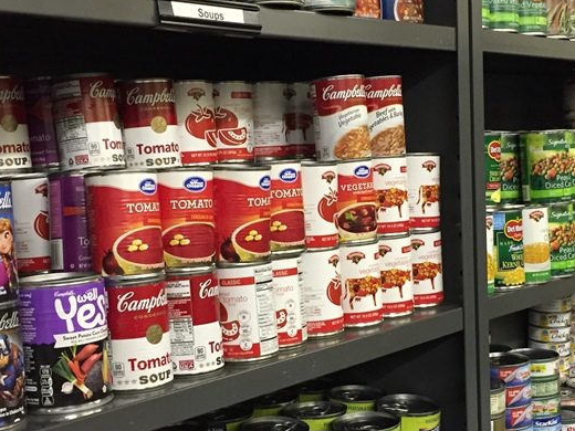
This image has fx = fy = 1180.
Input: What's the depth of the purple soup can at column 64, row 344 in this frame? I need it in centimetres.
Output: 90.3
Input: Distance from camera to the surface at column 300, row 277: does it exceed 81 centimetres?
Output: yes
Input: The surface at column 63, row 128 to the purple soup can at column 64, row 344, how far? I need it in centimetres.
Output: 21.1
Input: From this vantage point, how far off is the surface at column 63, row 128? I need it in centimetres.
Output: 101.9
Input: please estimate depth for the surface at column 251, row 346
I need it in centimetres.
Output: 105.0
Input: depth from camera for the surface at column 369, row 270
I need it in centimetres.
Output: 118.6
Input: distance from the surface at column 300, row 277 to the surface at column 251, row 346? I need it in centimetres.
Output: 10.2
